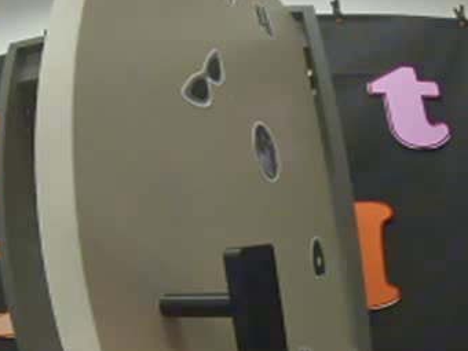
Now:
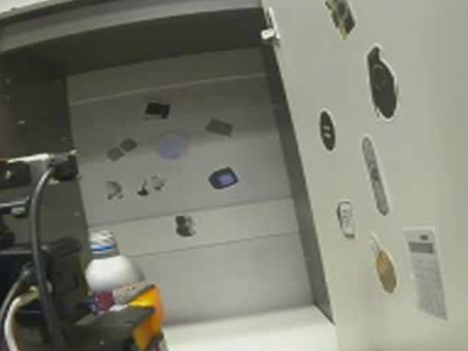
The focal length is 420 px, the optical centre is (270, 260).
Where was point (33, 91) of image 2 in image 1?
hidden
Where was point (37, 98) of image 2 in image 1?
hidden
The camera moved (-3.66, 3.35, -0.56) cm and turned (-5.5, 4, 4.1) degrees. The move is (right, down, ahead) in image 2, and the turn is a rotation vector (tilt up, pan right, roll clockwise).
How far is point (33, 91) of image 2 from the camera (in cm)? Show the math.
Match in image 1: hidden, so can't triangulate
Estimated depth ≈ 52.4 cm
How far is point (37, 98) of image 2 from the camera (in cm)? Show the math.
Match in image 1: hidden, so can't triangulate
Estimated depth ≈ 54.4 cm
